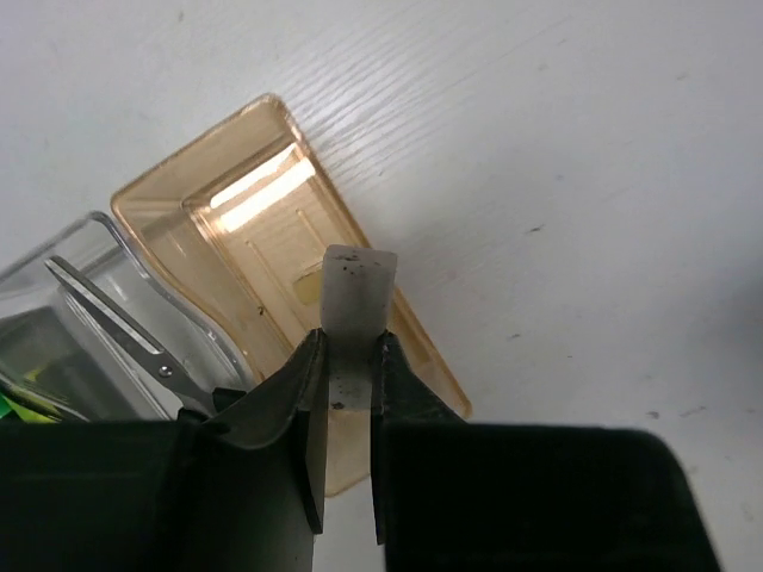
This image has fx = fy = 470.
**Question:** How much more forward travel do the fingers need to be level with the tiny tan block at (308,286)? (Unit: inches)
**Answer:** 3 in.

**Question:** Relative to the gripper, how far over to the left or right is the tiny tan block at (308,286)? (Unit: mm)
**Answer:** Best guess: 31 mm left.

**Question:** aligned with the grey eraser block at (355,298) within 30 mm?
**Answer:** yes

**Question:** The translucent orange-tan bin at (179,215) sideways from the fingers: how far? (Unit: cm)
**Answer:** It comes to 10 cm left.

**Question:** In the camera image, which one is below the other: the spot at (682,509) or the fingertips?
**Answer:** In the camera image, the spot at (682,509) is below the fingertips.

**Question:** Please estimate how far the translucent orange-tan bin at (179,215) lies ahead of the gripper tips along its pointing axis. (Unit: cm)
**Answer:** I'd say 11 cm.

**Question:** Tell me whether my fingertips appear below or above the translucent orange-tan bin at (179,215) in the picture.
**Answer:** In the picture, the fingertips are below the translucent orange-tan bin at (179,215).

